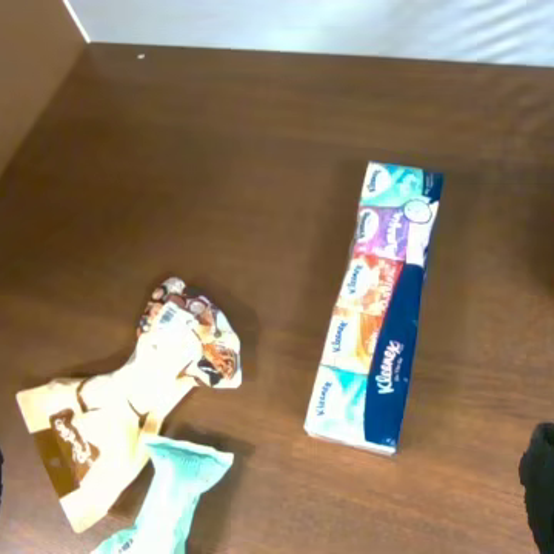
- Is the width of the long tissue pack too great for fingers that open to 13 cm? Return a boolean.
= False
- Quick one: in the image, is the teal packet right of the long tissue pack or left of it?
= left
